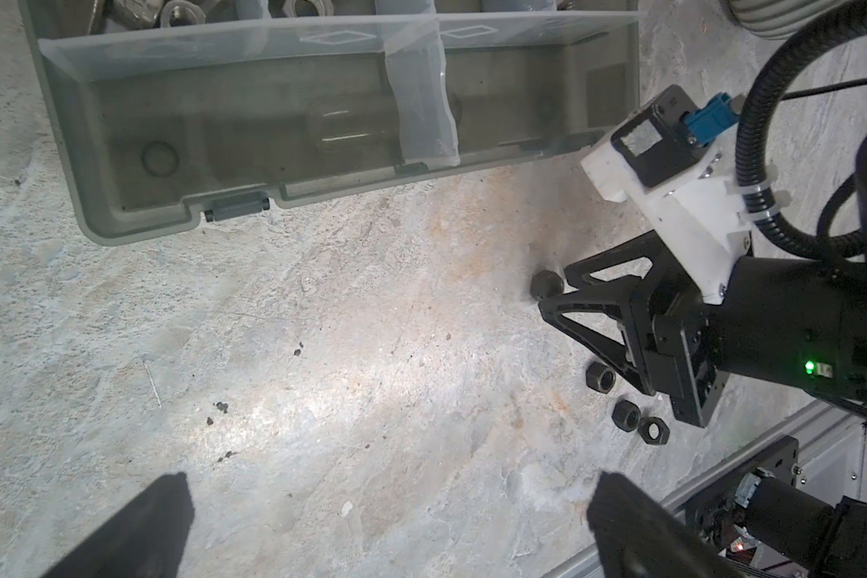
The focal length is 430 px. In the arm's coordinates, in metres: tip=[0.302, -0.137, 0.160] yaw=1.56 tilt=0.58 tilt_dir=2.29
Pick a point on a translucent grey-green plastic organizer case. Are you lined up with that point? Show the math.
Translucent grey-green plastic organizer case: pixel (393, 74)
Going straight down, the gripper lands at: (260, 324)
Offset right in the image ≈ 0.071 m
Offset up in the image ≈ 0.125 m
Image right, in the arm's axes = (cos(yaw), sin(yaw)) = (cos(1.56), sin(1.56)) = (0.011, 1.000)
Image up, in the arm's axes = (-sin(yaw), cos(yaw)) = (-1.000, 0.011)
Move = offset right · image right + offset up · image up = 0.071 · (0.011, 1.000) + 0.125 · (-1.000, 0.011) = (-0.124, 0.072) m
New position = tip + move = (0.302, -0.137) + (-0.124, 0.072) = (0.178, -0.065) m
Length of the move = √((-0.124)² + 0.072²) = 0.143 m
Lined up (within 0.02 m)? 0.143 ≥ 0.02, so no
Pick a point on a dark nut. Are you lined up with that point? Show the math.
Dark nut: pixel (625, 415)
Going straight down, the gripper lands at: (260, 324)
Offset right in the image ≈ 0.296 m
Offset up in the image ≈ -0.107 m
Image right, in the arm's axes = (cos(yaw), sin(yaw)) = (cos(1.56), sin(1.56)) = (0.011, 1.000)
Image up, in the arm's axes = (-sin(yaw), cos(yaw)) = (-1.000, 0.011)
Move = offset right · image right + offset up · image up = 0.296 · (0.011, 1.000) + (-0.107) · (-1.000, 0.011) = (0.110, 0.295) m
New position = tip + move = (0.302, -0.137) + (0.110, 0.295) = (0.412, 0.158) m
Length of the move = √(0.110² + 0.295²) = 0.315 m
Lined up (within 0.02 m)? 0.315 ≥ 0.02, so no
